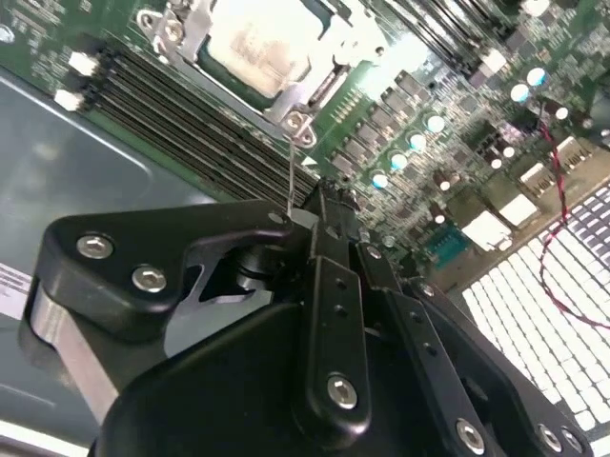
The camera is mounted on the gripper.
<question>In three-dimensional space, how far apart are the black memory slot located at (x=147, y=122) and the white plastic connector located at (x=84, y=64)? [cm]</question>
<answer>My estimate is 3.9 cm.</answer>
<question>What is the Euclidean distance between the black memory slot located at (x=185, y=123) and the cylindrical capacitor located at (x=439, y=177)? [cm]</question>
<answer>approx 14.0 cm</answer>
